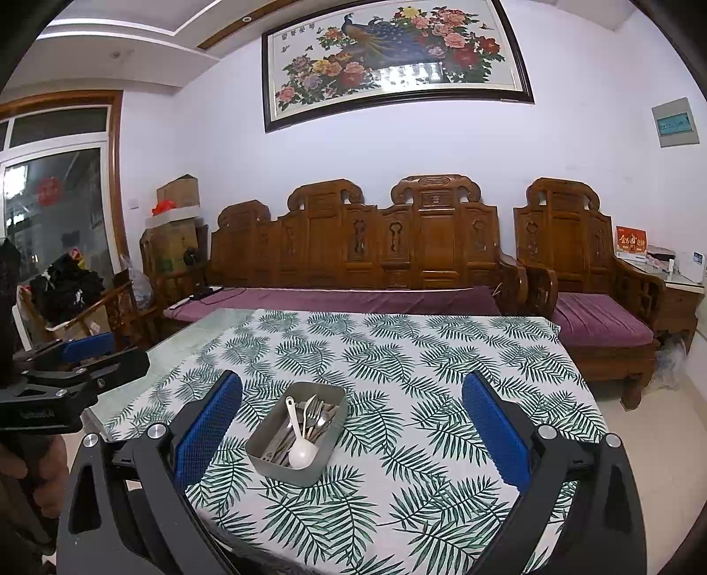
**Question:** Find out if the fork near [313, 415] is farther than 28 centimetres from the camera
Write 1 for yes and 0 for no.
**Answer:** 1

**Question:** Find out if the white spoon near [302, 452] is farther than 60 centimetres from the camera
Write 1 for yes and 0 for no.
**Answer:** 0

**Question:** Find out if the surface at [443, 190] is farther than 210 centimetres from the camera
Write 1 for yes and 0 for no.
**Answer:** 0

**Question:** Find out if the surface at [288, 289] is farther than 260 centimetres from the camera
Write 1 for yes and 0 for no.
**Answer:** 0

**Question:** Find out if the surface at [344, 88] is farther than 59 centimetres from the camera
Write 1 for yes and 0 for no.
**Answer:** 1

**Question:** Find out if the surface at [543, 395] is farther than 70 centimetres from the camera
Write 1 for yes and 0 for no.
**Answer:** 0

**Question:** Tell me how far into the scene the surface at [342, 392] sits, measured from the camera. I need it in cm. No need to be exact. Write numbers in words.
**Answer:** Fifty-one centimetres.

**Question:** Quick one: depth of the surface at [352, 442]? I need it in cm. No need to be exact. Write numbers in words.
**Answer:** Forty-four centimetres.

